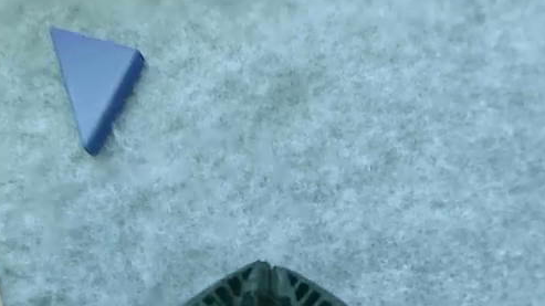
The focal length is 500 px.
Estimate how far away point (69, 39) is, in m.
0.215
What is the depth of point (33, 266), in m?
0.190
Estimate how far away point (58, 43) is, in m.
0.216
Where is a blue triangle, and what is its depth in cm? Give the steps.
Position in the image: (100, 71)
Endpoints: (68, 92), (140, 72)
Size in pixels = √((140 - 68)² + (92 - 72)²) = 75 px
True size ≈ 3.0 cm
Depth = focal length · true size / size in pixels = 500 · 3.0 / 75 = 20.0 cm
